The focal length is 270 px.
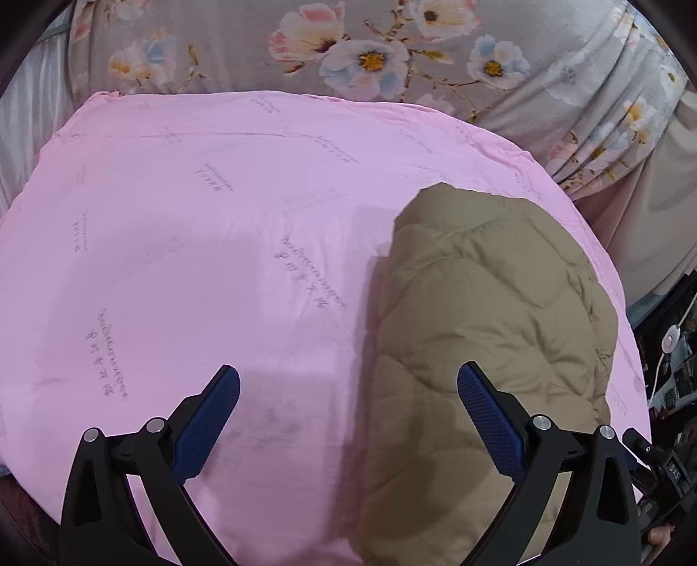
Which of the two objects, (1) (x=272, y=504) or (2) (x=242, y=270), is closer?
(1) (x=272, y=504)

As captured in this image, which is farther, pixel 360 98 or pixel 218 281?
pixel 360 98

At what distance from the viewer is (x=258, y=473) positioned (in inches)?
6.92

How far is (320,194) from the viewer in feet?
1.227

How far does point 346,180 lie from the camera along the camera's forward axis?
0.403 metres

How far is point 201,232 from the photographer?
29.4 centimetres

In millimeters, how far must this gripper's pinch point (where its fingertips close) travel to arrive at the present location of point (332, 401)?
114

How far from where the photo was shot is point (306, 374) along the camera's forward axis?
233 millimetres

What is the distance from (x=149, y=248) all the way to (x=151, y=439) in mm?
299

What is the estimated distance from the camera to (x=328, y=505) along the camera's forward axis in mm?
170

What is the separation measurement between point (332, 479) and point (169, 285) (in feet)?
0.824

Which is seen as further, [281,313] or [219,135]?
[219,135]

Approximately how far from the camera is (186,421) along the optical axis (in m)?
0.068

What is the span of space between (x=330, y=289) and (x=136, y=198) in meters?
0.351

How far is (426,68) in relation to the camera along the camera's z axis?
0.480 metres

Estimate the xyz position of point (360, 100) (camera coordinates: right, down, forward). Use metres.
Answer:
(0.028, -0.510, 0.595)

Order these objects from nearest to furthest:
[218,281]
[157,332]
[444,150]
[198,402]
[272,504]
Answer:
[198,402], [272,504], [157,332], [218,281], [444,150]

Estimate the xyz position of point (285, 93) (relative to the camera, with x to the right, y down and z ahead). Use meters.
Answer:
(-0.161, -0.485, 0.523)

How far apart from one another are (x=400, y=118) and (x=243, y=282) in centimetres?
57.4

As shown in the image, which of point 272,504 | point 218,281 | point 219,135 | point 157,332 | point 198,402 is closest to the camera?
point 198,402

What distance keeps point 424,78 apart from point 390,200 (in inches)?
17.21

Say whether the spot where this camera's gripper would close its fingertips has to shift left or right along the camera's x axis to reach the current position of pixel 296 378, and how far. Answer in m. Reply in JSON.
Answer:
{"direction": "left", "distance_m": 0.048}

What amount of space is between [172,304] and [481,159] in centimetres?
71.4

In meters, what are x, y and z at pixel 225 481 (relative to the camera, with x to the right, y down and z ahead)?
(-0.104, 0.159, 0.163)

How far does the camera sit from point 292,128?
0.455 metres

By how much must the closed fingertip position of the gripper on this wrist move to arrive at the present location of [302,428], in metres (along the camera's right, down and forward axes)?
(-0.040, 0.083, 0.076)

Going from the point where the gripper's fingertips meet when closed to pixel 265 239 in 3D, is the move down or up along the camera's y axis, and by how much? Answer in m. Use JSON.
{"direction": "up", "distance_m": 0.095}
